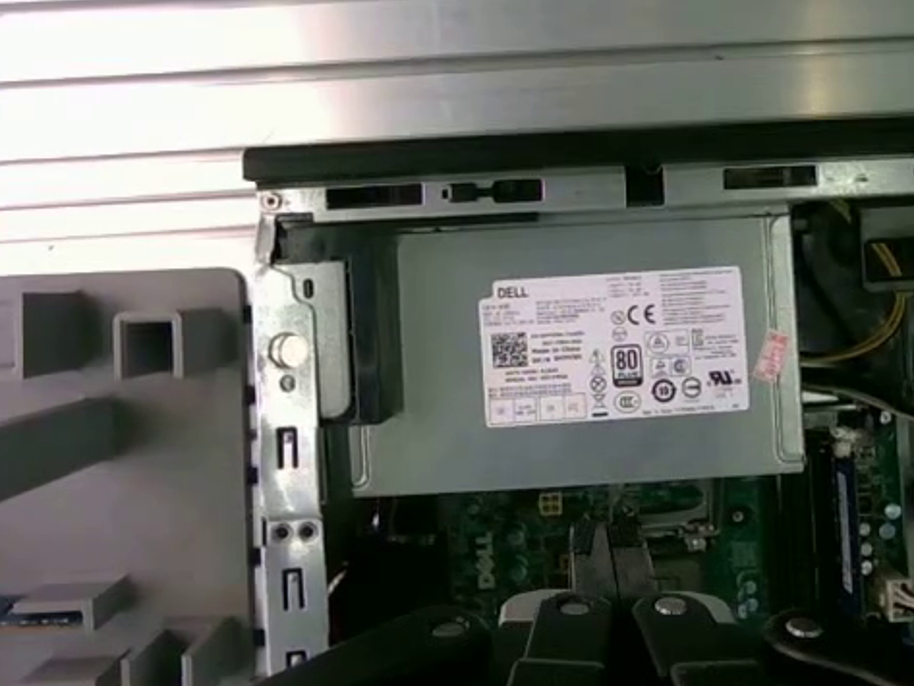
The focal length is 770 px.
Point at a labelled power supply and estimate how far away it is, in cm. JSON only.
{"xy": [584, 362], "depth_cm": 22.4}
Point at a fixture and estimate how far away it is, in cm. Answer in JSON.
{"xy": [82, 439], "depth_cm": 34.5}
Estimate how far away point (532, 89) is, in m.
0.386
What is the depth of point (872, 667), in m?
0.092
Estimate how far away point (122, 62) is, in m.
0.381
